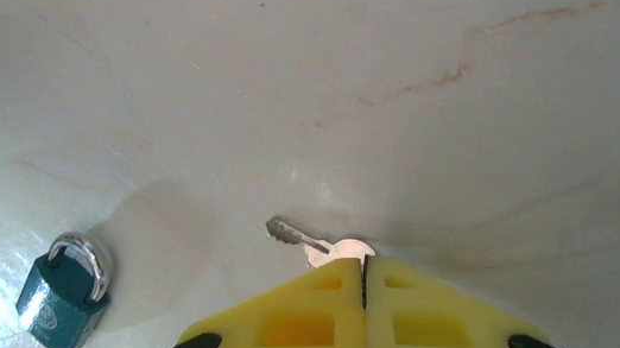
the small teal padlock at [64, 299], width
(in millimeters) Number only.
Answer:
25
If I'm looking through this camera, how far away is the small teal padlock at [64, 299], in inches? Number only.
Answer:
5.3
